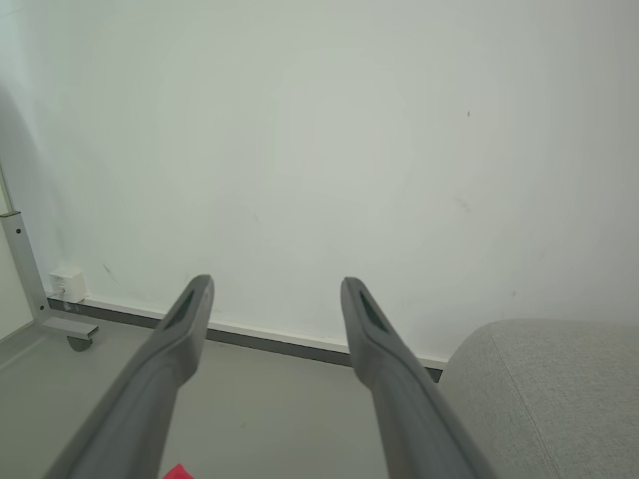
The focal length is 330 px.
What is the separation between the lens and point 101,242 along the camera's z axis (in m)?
0.859

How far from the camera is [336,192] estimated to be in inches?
27.71

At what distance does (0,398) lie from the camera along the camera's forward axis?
63.0cm

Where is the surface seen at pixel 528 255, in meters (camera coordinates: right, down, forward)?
(0.406, 0.033, 0.678)

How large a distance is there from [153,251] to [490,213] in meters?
0.796

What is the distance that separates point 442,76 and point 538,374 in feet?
1.610

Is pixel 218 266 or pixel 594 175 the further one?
pixel 218 266

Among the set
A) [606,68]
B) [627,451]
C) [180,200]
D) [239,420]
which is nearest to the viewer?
[627,451]

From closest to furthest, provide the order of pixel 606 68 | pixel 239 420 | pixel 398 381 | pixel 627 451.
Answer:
pixel 398 381 < pixel 627 451 < pixel 606 68 < pixel 239 420

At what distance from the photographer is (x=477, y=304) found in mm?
731

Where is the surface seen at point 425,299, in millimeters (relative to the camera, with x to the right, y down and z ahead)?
(234, 134, 747)

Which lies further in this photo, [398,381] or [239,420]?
[239,420]

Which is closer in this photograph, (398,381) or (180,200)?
(398,381)

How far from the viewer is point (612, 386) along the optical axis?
0.331 meters

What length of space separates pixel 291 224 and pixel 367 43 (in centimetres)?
37.0

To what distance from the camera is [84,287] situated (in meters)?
0.923

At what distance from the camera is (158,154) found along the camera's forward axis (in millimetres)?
744

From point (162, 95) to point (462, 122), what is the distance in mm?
609

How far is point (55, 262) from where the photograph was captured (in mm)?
916

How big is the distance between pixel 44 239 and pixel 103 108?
0.479m

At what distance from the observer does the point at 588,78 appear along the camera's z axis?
1.869ft

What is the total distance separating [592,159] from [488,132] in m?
0.178

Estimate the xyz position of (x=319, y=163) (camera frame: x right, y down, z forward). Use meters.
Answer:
(-0.002, -0.156, 0.689)
